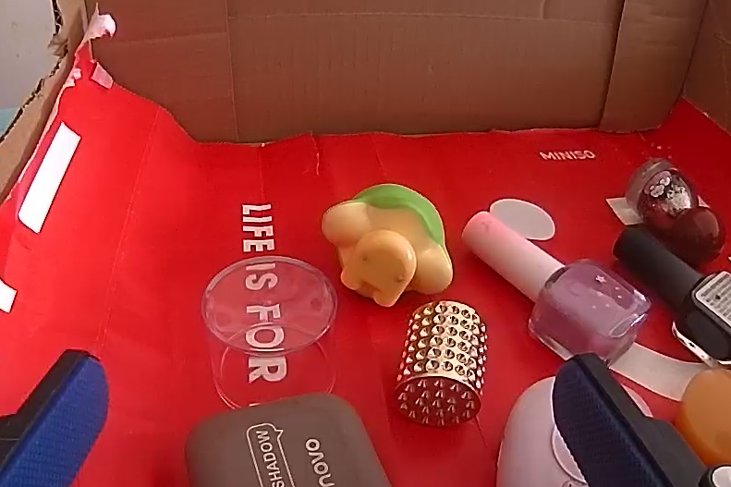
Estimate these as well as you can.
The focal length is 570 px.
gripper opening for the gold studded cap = 2.3 cm
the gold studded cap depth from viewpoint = 14.8 cm
